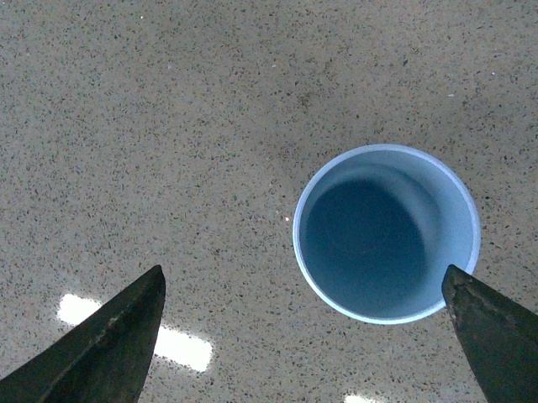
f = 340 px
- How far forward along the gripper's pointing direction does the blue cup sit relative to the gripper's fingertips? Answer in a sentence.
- That'd be 0.125 m.
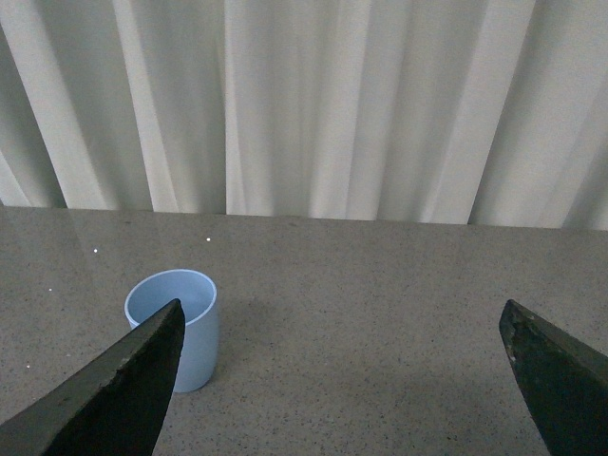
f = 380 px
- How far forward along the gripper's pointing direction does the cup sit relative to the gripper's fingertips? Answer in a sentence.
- That'd be 0.218 m.
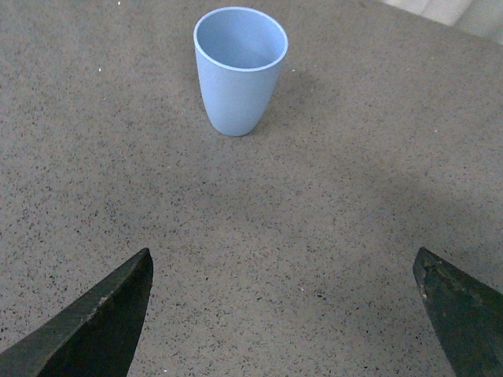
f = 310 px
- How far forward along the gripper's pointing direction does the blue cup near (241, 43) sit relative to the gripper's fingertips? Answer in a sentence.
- That'd be 0.247 m.
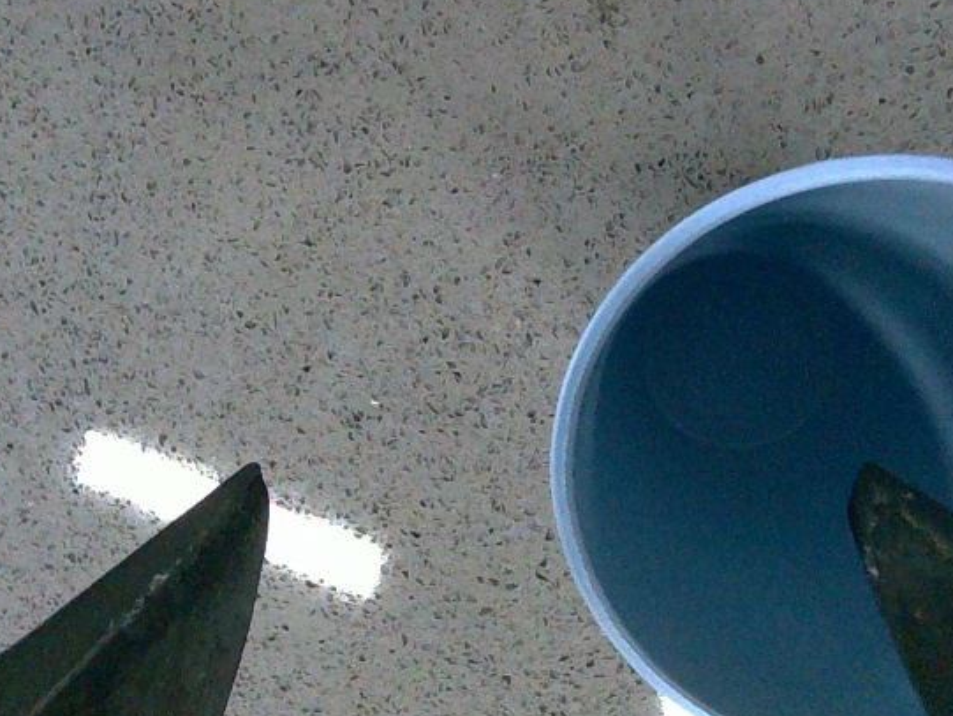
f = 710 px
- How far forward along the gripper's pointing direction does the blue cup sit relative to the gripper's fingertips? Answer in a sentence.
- That'd be 0.076 m.
